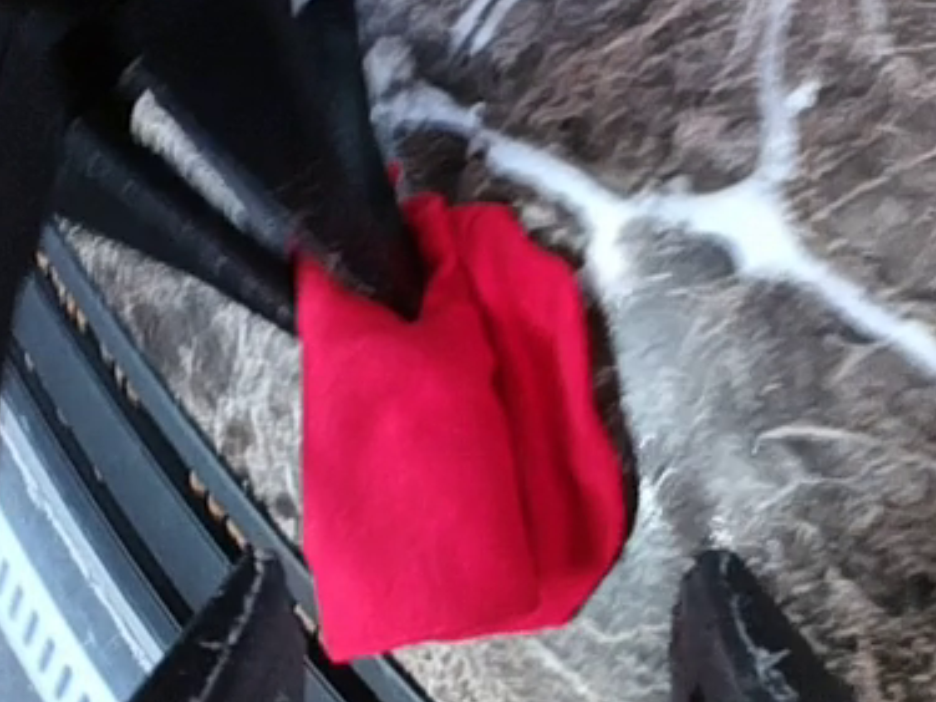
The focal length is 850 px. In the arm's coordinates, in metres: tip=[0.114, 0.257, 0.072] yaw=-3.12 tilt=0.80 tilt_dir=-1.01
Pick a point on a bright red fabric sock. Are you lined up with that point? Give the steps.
Bright red fabric sock: pixel (461, 461)
Where the gripper would land if it went straight down: (677, 457)
Gap right in the image ≈ -0.029 m
Gap up in the image ≈ 0.002 m
Image right, in the arm's axes = (cos(yaw), sin(yaw)) = (cos(-3.12), sin(-3.12)) = (-1.000, -0.022)
Image up, in the arm's axes = (-sin(yaw), cos(yaw)) = (0.022, -1.000)
Move = gap right · image right + gap up · image up = -0.029 · (-1.000, -0.022) + 0.002 · (0.022, -1.000) = (0.029, -0.001) m
Target = tip + move = (0.114, 0.257) + (0.029, -0.001) = (0.143, 0.256) m
Distance to move = √(0.029² + (-0.001)²) = 0.029 m
Lined up (within 0.02 m)? 0.029 ≥ 0.02, so no
